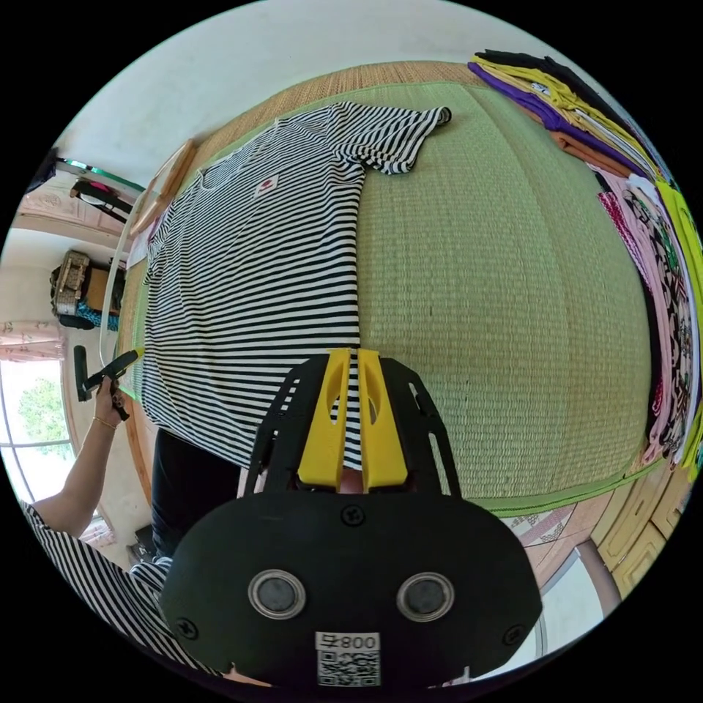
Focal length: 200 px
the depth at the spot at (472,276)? 18.5 cm.
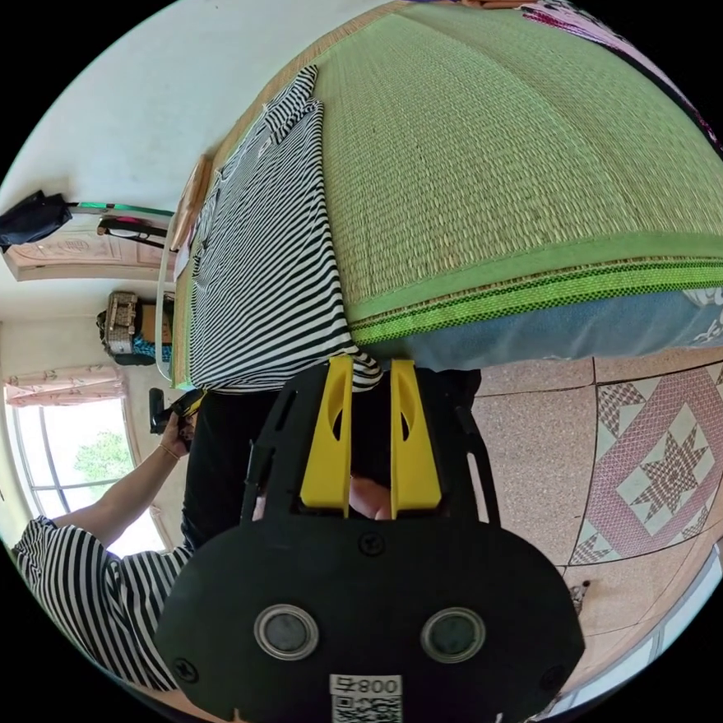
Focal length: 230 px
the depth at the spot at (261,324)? 28.6 cm.
